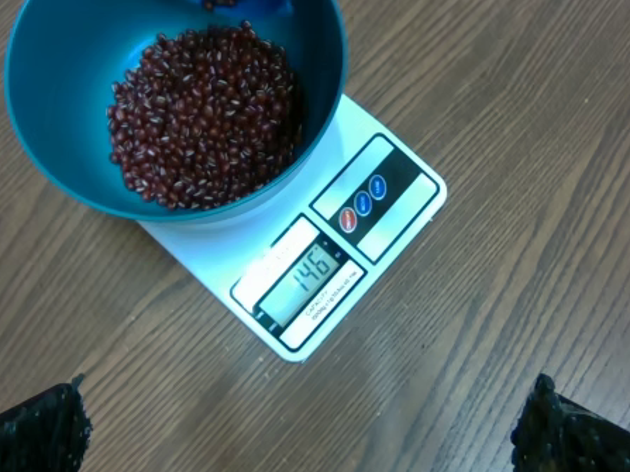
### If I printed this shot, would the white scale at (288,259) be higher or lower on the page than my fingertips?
The white scale at (288,259) is higher in the shot.

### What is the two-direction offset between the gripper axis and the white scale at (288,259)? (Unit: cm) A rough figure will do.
Move the gripper 1 centimetre left and 6 centimetres down.

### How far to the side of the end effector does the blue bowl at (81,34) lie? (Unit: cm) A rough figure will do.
Just about 13 centimetres left.

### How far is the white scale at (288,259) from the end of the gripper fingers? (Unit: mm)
That's about 189 millimetres.

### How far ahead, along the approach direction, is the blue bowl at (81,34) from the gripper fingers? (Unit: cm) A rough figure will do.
About 21 centimetres, forward only.

